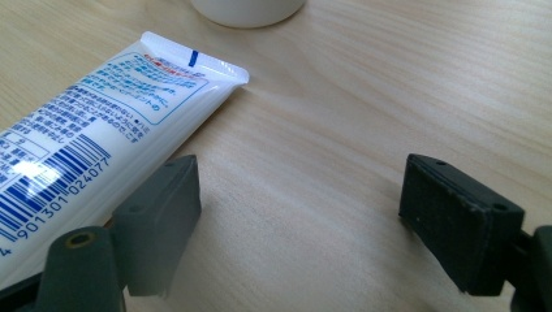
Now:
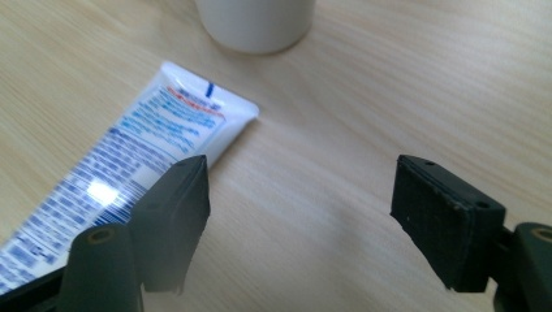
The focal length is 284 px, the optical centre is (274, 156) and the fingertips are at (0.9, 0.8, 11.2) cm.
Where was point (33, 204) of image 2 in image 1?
out of view
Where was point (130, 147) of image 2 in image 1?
[87, 101]
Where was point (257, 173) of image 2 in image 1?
[245, 146]
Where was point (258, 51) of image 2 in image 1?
[249, 25]
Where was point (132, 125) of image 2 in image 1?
[94, 82]
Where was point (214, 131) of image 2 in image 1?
[194, 92]
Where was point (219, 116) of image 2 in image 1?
[202, 79]
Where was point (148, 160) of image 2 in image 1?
[107, 115]
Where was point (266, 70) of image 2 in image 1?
[257, 43]
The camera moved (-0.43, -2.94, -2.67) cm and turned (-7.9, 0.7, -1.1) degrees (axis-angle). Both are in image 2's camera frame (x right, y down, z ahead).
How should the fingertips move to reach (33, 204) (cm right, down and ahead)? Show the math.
Match in image 1: out of view, so can't triangulate
Estimated depth ≈ 13.9 cm
Right of the camera ≈ -12.0 cm
Down from the camera ≈ 2.4 cm
From the fingertips = (right, down, depth) - fingertips = (-12.0, 2.4, 13.9) - (0.9, 0.8, 11.2) = (-12.9, 1.6, 2.7) cm
Is that point where the fingertips would close? no
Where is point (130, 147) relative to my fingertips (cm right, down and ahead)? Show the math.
Match in image 1: (87, 101)
Lens distortion: small
With the camera's turn undone = (87, 101) rotated by (7.9, -0.7, 1.1) degrees = (76, 54)
Disparity in y = 54 - 147 = -93 px
Pixels from centre = 54 - 156 = -102 px
Depth = (focal length · move down - pixels from centre · move ahead) / disparity = (284 · (-2.94) - (-102) · (-2.67)) / (-93) = (-834.96 - 272.34) / (-93) = -1107.3 / (-93) = 11.9 cm
Right of the camera = (x - centre x) · depth / focal length = (130 - 274) · 11.9 / 284 = -6.0 cm
Down from the camera = (y - centre y) · depth / focal length = (147 - 156) · 11.9 / 284 = -0.4 cm
From the fingertips = (right, down, depth) - fingertips = (-6.0, -0.4, 11.9) - (0.9, 0.8, 11.2) = (-6.9, -1.2, 0.7) cm
Is that point where the fingertips would close? no
